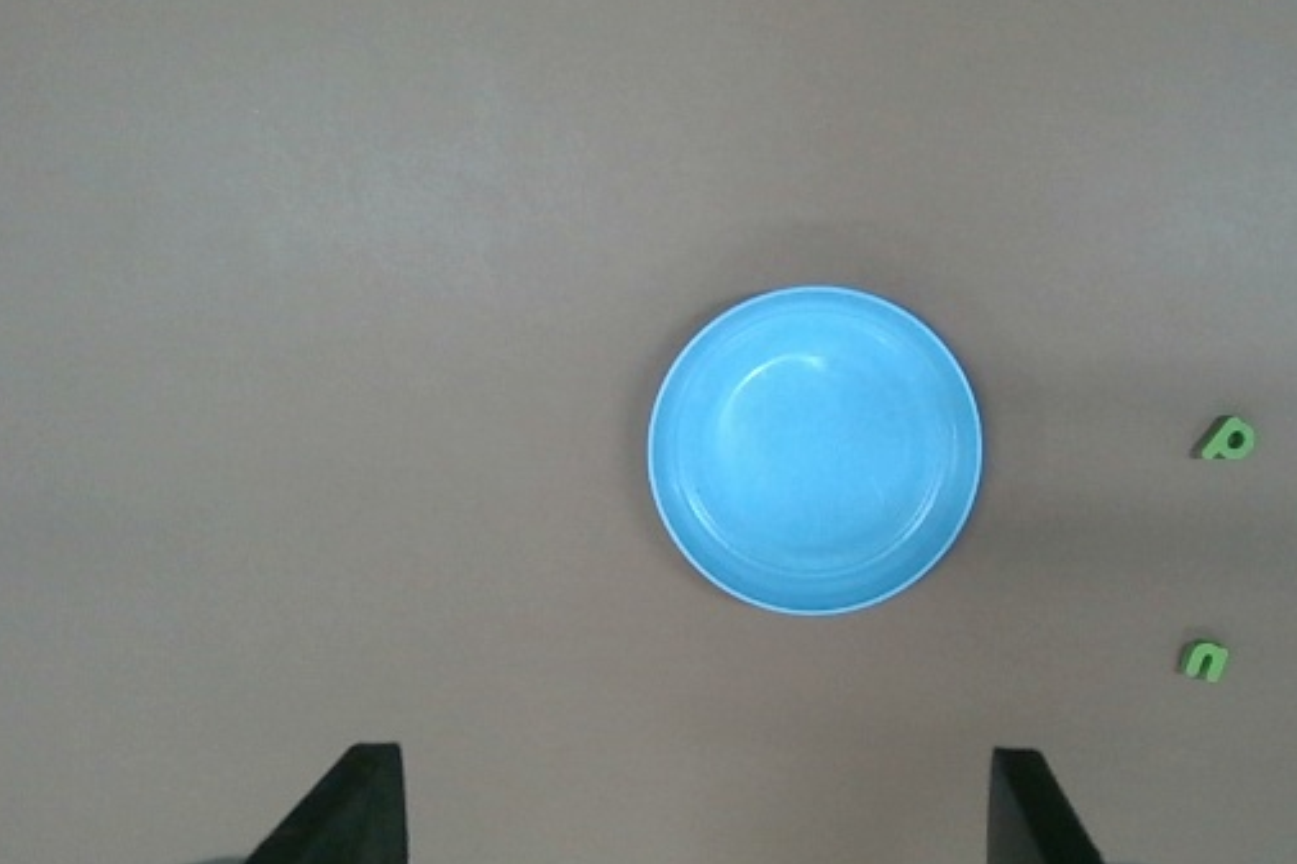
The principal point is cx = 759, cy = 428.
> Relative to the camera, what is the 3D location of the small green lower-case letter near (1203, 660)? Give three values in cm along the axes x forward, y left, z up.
64.1, -28.8, -15.0
